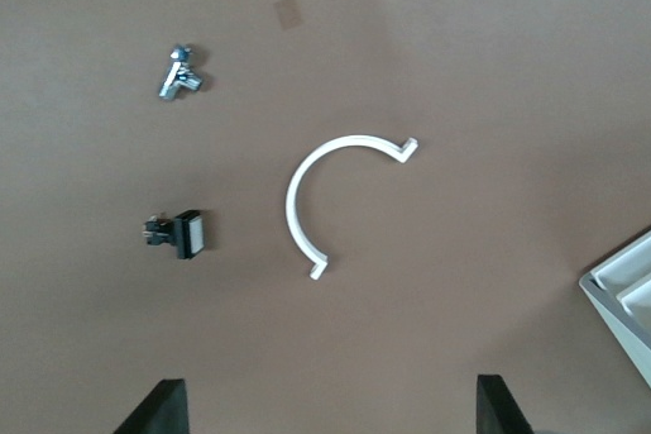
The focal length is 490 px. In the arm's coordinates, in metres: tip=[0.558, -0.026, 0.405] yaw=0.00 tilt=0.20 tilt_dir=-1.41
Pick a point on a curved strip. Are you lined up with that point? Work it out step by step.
Curved strip: pixel (400, 152)
Spot straight below the gripper: (343, 155)
Offset right in the image ~ 0.063 m
Offset up in the image ~ 0.004 m
Image right, in the arm's axes = (cos(yaw), sin(yaw)) = (cos(0.00), sin(0.00)) = (1.000, 0.000)
Image up, in the arm's axes = (-sin(yaw), cos(yaw)) = (0.000, 1.000)
Move = offset right * image right + offset up * image up = 0.063 * (1.000, 0.000) + 0.004 * (0.000, 1.000) = (0.063, 0.004) m
Target = tip + move = (0.558, -0.026) + (0.063, 0.004) = (0.621, -0.022) m
Length of the move = sqrt(0.063**2 + 0.004**2) = 0.063 m
Lined up (within 0.02 m)? 0.063 >= 0.02, so no
